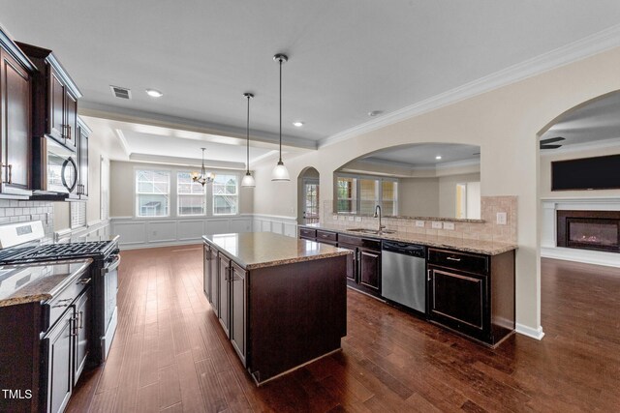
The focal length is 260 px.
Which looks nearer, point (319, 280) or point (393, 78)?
point (319, 280)

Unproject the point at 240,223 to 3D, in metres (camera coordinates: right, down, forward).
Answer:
(-2.42, 0.61, 8.95)

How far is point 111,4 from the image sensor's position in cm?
173

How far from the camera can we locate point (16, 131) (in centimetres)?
167

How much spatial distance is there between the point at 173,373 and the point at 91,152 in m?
4.57

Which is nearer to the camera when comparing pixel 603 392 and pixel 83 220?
pixel 603 392

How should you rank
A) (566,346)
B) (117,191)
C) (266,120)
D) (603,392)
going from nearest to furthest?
1. (603,392)
2. (566,346)
3. (266,120)
4. (117,191)

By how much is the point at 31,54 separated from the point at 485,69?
385 centimetres

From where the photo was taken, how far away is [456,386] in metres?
1.85

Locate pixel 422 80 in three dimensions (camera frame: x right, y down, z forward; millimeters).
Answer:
(1240, -1384, 2812)

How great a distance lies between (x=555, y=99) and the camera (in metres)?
2.35

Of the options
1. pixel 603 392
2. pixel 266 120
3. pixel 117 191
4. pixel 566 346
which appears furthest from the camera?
pixel 117 191

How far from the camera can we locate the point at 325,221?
536 cm

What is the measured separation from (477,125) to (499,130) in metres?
0.24

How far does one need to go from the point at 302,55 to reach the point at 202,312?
304cm

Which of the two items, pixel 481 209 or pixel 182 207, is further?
pixel 182 207

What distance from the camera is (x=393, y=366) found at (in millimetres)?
2084

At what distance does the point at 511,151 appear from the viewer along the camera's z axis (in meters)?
2.64

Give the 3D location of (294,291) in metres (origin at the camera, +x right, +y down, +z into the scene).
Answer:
(-0.12, 0.68, 2.05)

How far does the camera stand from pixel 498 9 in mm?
1786

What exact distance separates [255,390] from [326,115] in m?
3.54

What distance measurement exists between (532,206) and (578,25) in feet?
4.88

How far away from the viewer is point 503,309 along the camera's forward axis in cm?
247
